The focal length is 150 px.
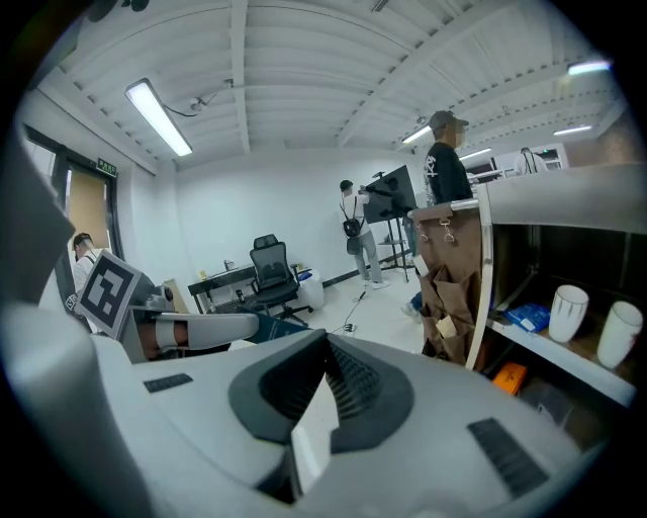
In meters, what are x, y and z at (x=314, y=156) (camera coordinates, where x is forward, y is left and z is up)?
(2.475, 0.186, 1.835)

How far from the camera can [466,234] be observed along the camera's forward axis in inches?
11.27

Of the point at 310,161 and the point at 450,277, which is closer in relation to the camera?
the point at 450,277

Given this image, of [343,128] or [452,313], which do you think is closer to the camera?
[452,313]

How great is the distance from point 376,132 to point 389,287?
2914mm

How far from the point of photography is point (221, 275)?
1.88 m

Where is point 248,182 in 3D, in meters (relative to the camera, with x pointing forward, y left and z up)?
(2.159, 1.237, 1.201)

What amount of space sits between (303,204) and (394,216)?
145.7cm

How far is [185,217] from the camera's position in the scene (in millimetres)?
1872

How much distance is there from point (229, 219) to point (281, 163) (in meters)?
1.26

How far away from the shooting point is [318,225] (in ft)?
8.35

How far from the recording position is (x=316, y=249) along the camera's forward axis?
255.1 cm

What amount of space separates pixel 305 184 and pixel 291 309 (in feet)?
6.55

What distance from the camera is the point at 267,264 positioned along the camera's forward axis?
77.77 inches

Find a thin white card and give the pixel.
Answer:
[314,425]

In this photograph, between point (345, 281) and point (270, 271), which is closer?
point (270, 271)

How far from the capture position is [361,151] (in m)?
2.77

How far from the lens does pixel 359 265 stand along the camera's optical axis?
241.7 centimetres
